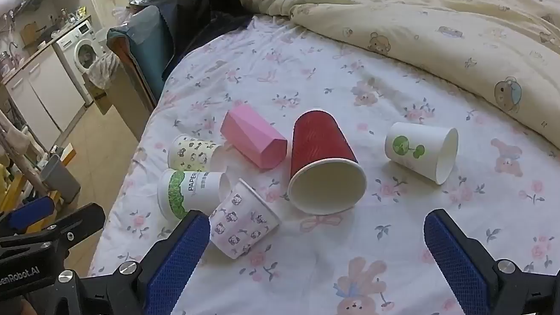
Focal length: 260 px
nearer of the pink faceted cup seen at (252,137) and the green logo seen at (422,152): The green logo
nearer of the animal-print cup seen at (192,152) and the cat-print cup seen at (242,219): The cat-print cup
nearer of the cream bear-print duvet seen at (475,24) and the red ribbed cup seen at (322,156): The red ribbed cup
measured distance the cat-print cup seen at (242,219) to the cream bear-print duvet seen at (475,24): 58.3 centimetres
